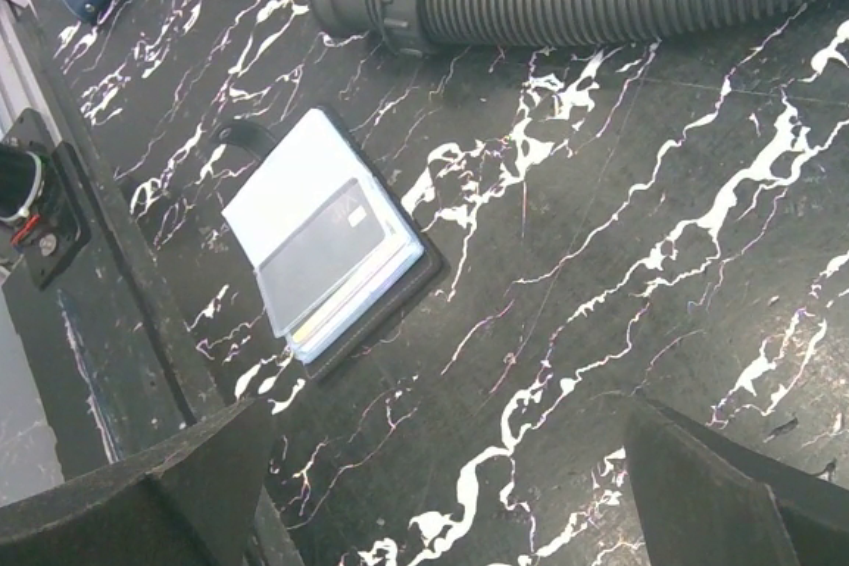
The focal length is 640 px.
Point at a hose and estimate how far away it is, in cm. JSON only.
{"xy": [506, 8], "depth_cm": 31.0}
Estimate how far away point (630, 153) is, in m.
0.30
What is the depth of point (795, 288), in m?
0.26
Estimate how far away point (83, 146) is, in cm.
55.3
